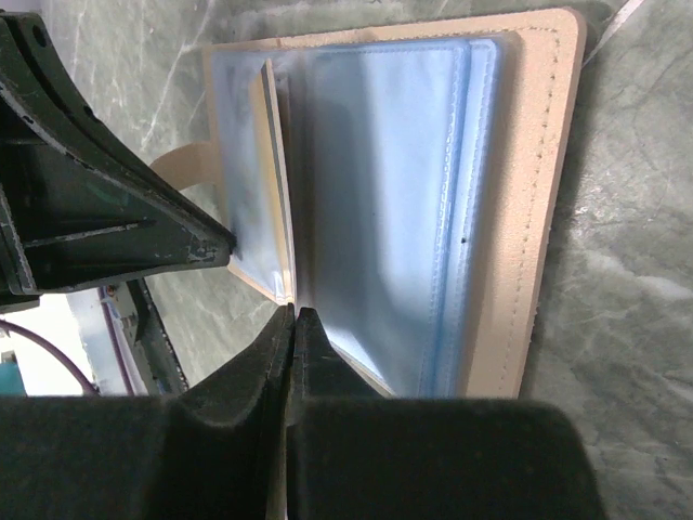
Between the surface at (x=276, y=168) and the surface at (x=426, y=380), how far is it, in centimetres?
8.3cm
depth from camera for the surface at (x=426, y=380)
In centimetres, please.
12.9cm
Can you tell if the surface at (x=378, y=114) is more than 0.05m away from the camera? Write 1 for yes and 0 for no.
1
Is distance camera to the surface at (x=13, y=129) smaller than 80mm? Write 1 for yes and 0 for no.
0
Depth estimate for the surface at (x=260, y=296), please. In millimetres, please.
221mm
